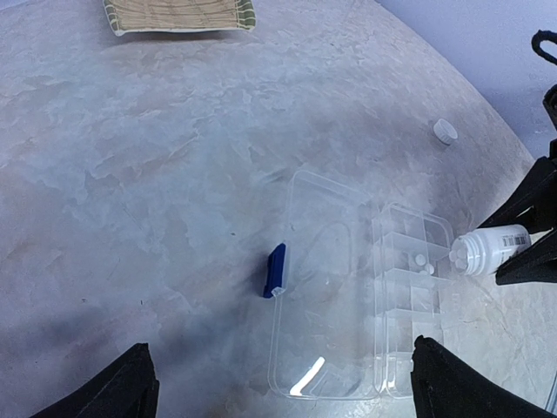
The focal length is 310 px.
> If you measured from the camera, would the spot at 439,338 or the spot at 449,22 be closer?
The spot at 439,338
> please estimate depth for the spot at 83,304
4.9 in
> Estimate how far from the lens the spot at 533,273 is.
6.0 in
> Please report the distance between the lens and the spot at 514,328.
8.3 in
> Estimate the distance that separates the spot at 449,22 and the spot at 514,328.
25.1 in
